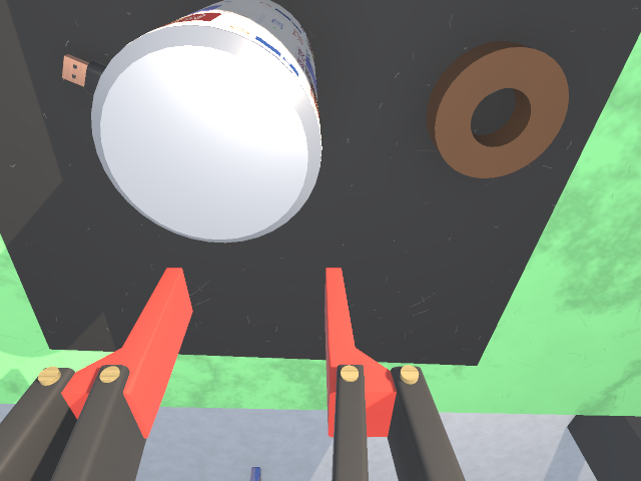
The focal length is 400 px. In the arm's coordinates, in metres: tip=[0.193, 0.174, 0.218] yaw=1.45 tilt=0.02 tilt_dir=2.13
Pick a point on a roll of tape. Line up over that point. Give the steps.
Roll of tape: at (525, 120)
Where the gripper would land: (276, 156)
Gap right in the picture: about 0.139 m
Gap up in the picture: about 0.027 m
Picture right, in the arm's axes = (cos(yaw), sin(yaw)) = (cos(1.45), sin(1.45)) = (0.121, 0.993)
Picture up, in the arm's axes = (-sin(yaw), cos(yaw)) = (-0.993, 0.121)
Move = gap right * picture right + gap up * picture up = 0.139 * (0.121, 0.993) + 0.027 * (-0.993, 0.121) = (-0.010, 0.141) m
Goal = tip + move = (0.193, 0.174) + (-0.010, 0.141) = (0.183, 0.315) m
Distance to move = sqrt((-0.010)^2 + 0.141^2) = 0.141 m
Lined up before the move (within 0.02 m)? 0.141 >= 0.02, so no
